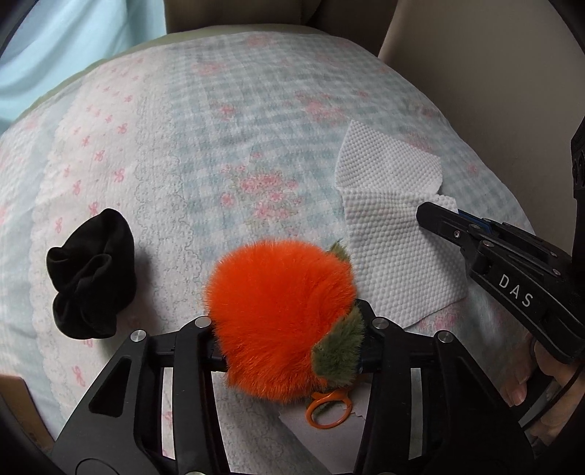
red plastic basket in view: no
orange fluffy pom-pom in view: yes
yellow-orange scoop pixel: no yellow-orange scoop in view
